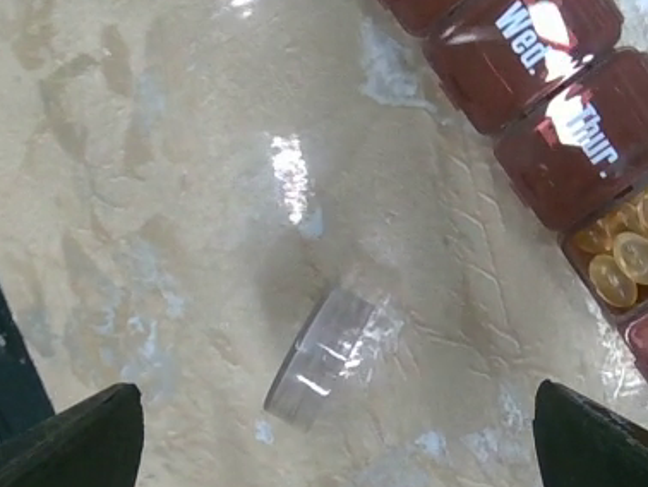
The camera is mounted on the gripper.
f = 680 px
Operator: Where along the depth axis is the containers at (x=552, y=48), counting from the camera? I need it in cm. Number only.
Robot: 15.5
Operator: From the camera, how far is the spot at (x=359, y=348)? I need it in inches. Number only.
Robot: 8.0
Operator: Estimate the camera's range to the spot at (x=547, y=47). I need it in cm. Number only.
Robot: 15.6
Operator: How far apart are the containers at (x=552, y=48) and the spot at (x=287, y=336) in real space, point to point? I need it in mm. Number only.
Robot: 109
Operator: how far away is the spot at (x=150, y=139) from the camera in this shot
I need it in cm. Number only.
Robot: 20.4
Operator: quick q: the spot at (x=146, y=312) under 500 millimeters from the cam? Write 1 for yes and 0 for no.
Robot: 1
